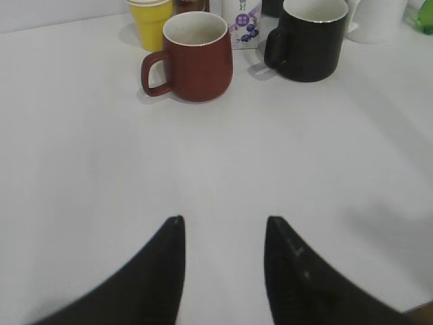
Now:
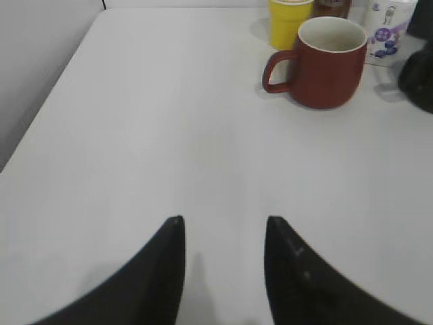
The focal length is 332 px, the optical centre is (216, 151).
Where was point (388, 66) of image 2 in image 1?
[255, 48]
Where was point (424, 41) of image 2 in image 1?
[278, 19]
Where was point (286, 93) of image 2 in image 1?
[170, 93]
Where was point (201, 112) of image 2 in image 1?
[87, 132]
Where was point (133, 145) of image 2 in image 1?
[16, 188]
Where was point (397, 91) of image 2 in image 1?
[267, 69]
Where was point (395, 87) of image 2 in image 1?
[265, 66]
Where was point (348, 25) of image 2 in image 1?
[208, 17]
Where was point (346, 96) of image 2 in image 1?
[224, 83]
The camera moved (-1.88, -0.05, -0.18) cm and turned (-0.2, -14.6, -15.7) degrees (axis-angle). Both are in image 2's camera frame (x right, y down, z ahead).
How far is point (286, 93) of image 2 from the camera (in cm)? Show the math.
In image 1: (170, 93)
Lens distortion: small
Corrected for the turn = (170, 93) rotated by (0.2, 14.6, 15.7) degrees = (272, 93)
Disparity in x = 272 − 286 = -14 px
Pixels from centre = 272 − 216 = 56 px
Depth = (focal length × move right − pixels from centre × move ahead) / disparity = (332 × (-1.88) − 56 × (-0.18)) / (-14) = (-624.16 − (-10.08)) / (-14) = -614.08 / (-14) = 43.9 cm
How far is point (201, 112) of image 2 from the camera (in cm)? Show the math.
In image 1: (87, 132)
Lens distortion: small
Corrected for the turn = (87, 132) rotated by (0.2, 14.6, 15.7) degrees = (186, 111)
Disparity in x = 186 − 201 = -15 px
Pixels from centre = 186 − 216 = -30 px
Depth = (focal length × move right − pixels from centre × move ahead) / disparity = (332 × (-1.88) − (-30) × (-0.18)) / (-15) = (-624.16 − 5.4) / (-15) = -629.56 / (-15) = 42.0 cm
